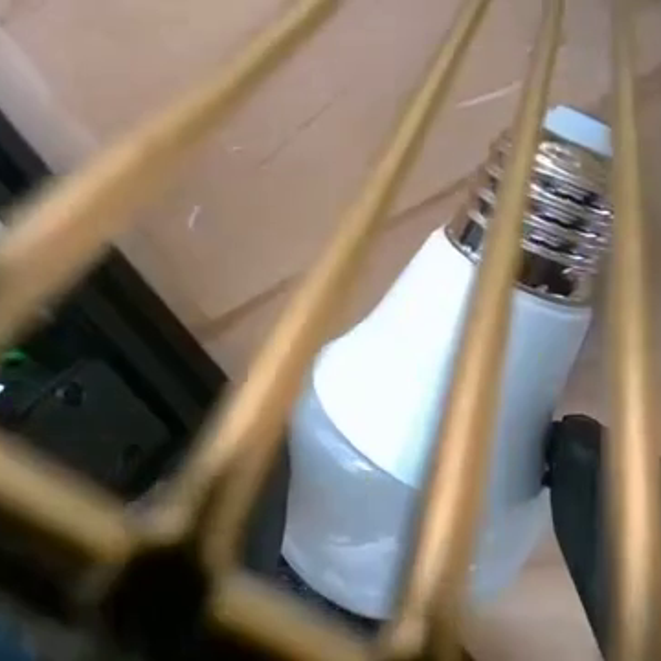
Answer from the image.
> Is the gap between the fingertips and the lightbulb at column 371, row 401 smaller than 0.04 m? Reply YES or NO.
YES.
